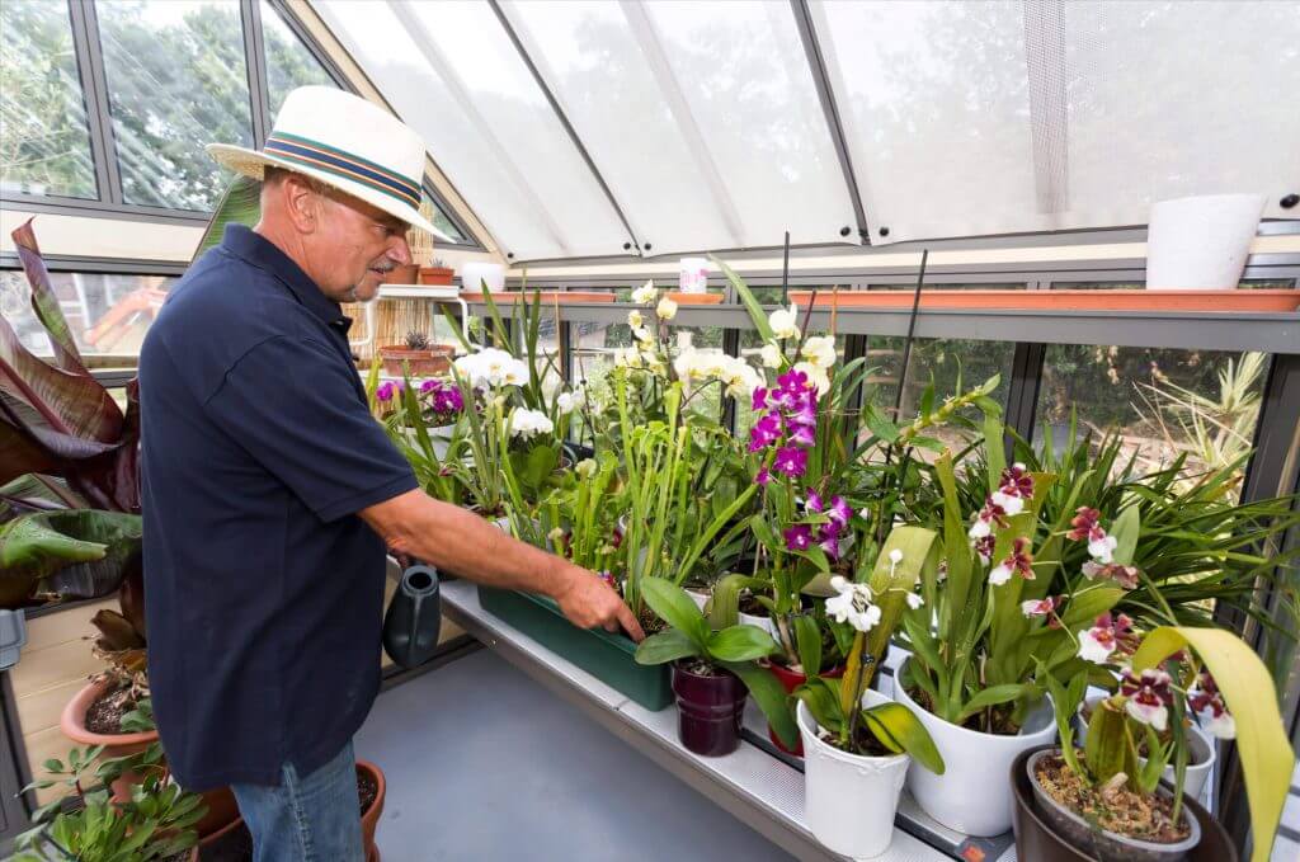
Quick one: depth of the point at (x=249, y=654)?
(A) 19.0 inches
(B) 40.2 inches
(B)

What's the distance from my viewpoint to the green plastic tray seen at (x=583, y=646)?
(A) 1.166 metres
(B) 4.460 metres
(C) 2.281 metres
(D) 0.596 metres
(A)

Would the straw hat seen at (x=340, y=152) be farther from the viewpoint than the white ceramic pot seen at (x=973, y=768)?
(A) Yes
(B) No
(A)

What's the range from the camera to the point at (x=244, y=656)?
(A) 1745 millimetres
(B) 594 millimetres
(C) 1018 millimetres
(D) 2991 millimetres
(C)

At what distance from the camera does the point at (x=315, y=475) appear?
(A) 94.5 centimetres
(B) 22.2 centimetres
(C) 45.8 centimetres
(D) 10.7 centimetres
(A)

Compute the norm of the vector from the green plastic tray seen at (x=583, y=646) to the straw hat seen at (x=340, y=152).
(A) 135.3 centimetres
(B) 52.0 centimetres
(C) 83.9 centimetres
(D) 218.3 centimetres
(C)

